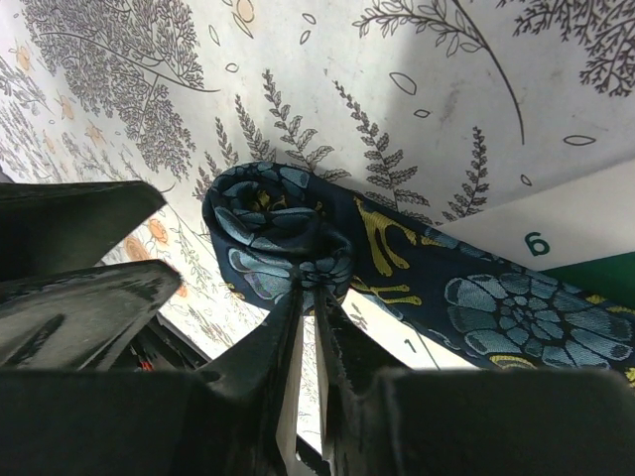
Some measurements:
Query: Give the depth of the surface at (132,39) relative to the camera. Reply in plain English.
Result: The depth is 180 millimeters.
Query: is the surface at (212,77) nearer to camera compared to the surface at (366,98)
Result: no
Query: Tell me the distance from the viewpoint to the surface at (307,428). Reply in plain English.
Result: The camera is 260 millimeters from the surface at (307,428).
